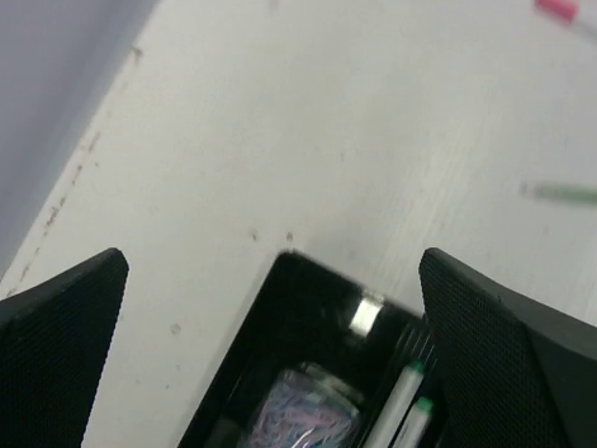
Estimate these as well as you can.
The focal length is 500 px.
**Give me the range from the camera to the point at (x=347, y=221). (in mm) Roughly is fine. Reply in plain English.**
In camera coordinates, the point at (x=347, y=221) has a depth of 359 mm.

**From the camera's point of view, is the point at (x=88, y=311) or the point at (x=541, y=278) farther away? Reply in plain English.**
Of the point at (x=541, y=278) and the point at (x=88, y=311), the more remote from the camera is the point at (x=541, y=278).

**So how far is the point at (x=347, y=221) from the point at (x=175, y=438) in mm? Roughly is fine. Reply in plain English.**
The Euclidean distance from the point at (x=347, y=221) to the point at (x=175, y=438) measures 194 mm.

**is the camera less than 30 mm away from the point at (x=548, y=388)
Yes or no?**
No

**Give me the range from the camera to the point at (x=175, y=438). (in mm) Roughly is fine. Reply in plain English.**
Measured from the camera, the point at (x=175, y=438) is 349 mm away.

